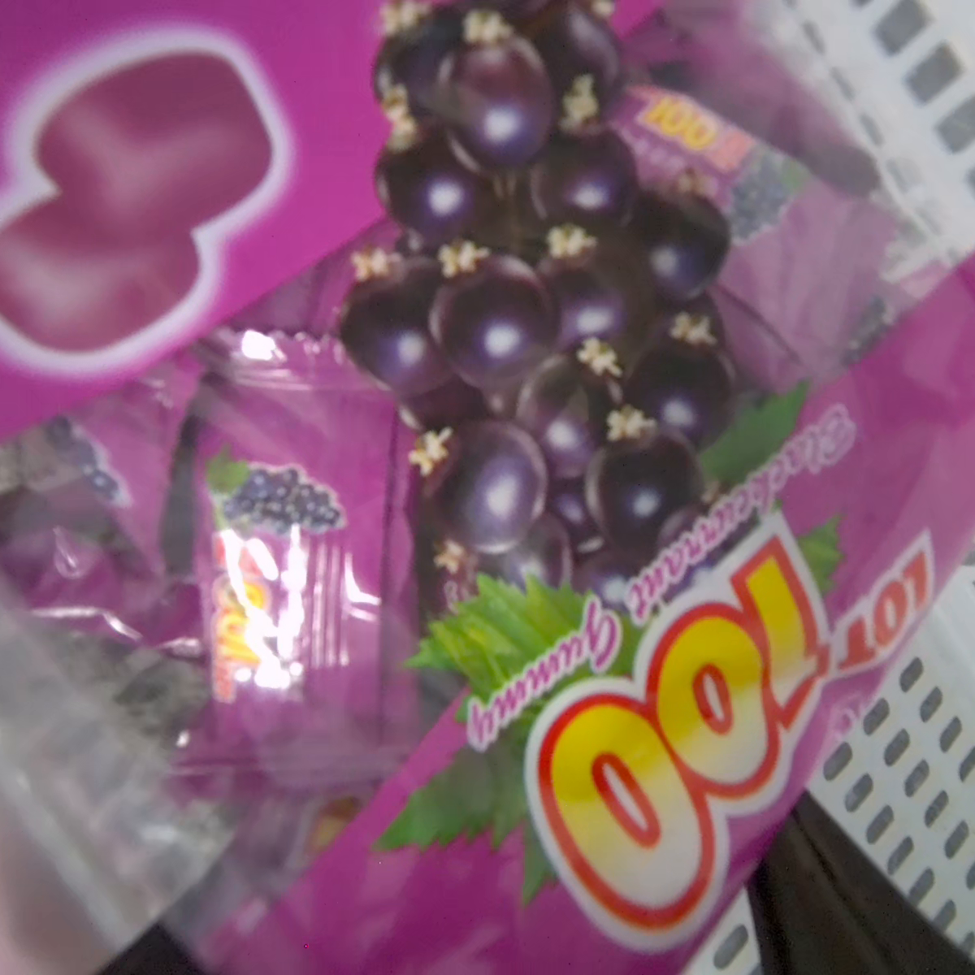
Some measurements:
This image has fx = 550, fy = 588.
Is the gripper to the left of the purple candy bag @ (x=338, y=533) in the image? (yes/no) no
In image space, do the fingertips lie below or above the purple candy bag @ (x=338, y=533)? below
